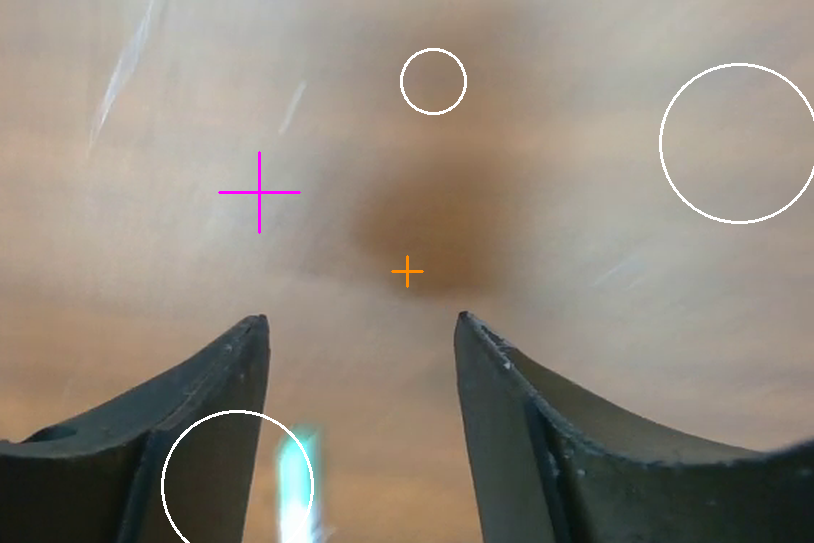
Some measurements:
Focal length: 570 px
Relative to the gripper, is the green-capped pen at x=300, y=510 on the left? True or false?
true
